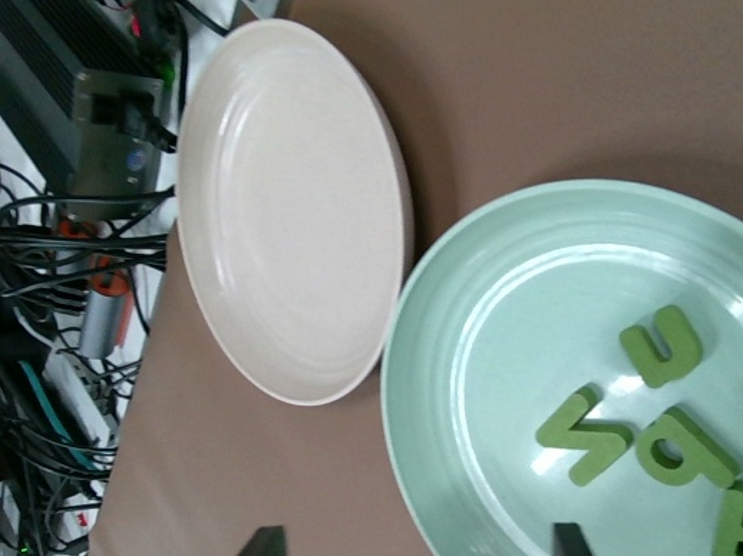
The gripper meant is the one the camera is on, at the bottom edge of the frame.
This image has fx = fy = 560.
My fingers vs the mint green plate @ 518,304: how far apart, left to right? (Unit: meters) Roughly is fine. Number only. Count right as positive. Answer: 0.04
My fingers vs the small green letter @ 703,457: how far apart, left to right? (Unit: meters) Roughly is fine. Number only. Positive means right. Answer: 0.10
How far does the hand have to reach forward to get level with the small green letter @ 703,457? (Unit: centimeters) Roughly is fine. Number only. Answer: 3
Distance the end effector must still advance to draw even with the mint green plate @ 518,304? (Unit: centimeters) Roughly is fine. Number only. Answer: 7
